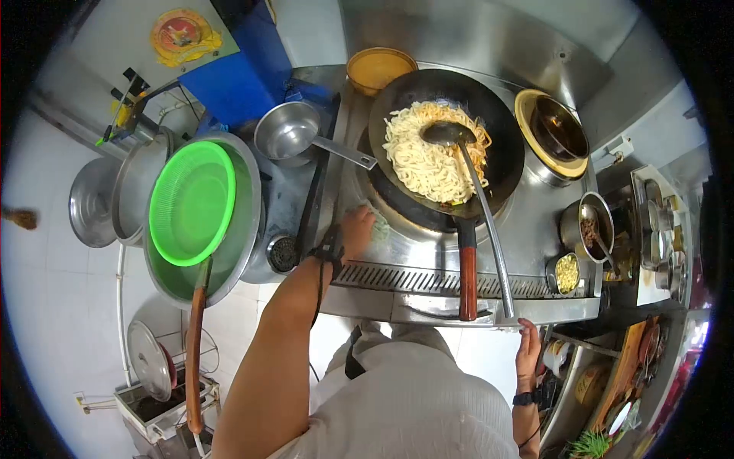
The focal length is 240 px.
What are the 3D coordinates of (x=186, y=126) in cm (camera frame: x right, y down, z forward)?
(-112.2, -71.1, 109.7)

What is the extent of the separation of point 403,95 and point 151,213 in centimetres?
73.1

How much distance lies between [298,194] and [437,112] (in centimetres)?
39.8

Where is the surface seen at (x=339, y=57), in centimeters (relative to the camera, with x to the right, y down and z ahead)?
(-7.1, -64.1, 66.8)

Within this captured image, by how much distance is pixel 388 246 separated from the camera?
54.1cm

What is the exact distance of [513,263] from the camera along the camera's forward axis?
50.0cm

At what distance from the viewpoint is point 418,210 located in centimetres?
48.2

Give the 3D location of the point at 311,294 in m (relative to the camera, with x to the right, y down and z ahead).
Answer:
(-0.069, 0.085, 0.327)

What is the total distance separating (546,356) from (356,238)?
4.721ft

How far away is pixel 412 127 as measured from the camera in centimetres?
48.9

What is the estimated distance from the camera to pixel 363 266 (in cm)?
55.0

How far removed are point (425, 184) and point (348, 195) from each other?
0.193 meters

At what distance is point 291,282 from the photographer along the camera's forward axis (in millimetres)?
326

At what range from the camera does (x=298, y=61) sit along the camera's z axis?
2.233ft

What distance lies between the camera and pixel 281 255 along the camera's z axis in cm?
52.9

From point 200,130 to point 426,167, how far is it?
0.728 metres

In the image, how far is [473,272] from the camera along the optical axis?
391 mm

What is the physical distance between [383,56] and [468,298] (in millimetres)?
663
